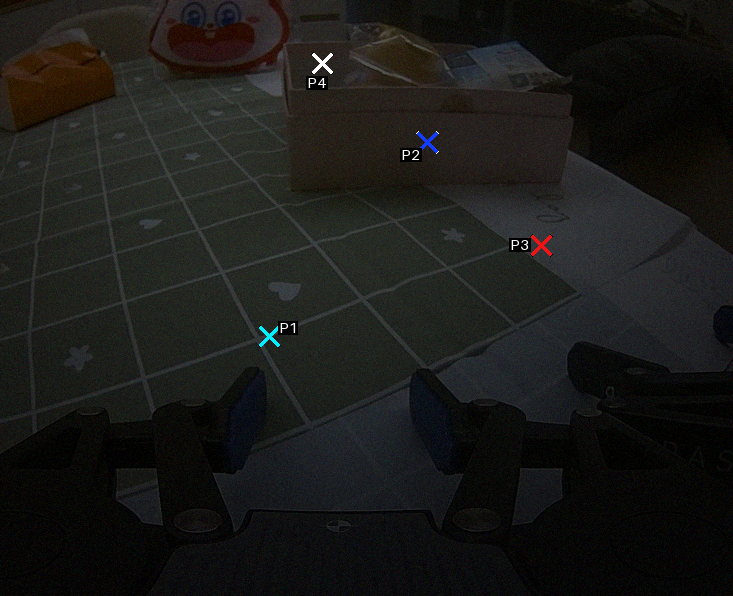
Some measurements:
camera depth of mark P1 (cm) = 19.4
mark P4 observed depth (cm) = 39.2
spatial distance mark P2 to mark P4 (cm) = 17.0
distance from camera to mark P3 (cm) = 25.8
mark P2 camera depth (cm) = 29.2
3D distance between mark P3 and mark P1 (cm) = 16.1
